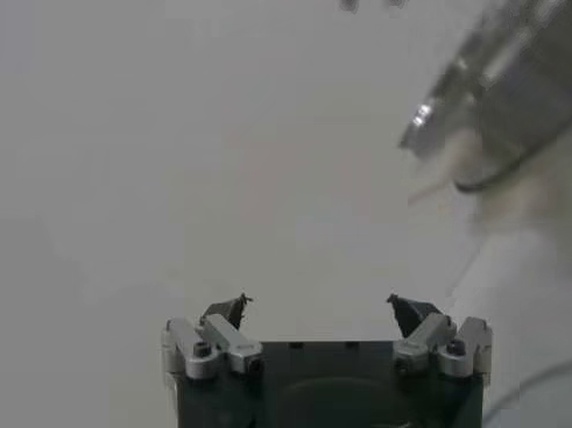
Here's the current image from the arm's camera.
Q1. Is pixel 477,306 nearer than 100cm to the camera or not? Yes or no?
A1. yes

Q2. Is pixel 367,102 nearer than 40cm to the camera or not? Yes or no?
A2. no

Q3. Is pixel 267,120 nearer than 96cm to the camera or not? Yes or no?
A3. yes

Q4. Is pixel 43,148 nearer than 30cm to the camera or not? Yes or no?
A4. no

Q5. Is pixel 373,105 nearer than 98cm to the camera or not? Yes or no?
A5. yes

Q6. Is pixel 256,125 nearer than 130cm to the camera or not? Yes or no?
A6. yes

